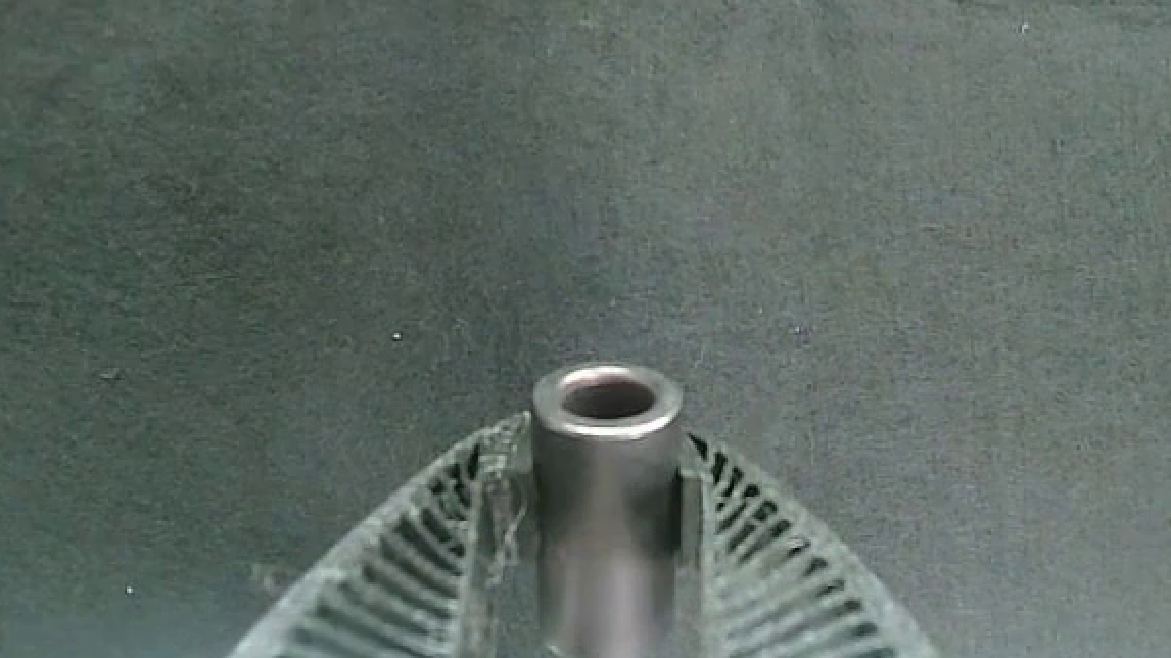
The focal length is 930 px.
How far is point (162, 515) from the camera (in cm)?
22.6
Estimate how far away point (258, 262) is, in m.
0.24
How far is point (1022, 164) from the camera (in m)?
0.27
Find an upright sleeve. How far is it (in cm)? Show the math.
Location: (610, 536)
Edges: (536, 517), (681, 517)
Size in the image = 681 - 536 = 145 px
Real size ≈ 2.0 cm
Depth = focal length · real size / size in the image = 930 · 2.0 / 145 = 12.8 cm
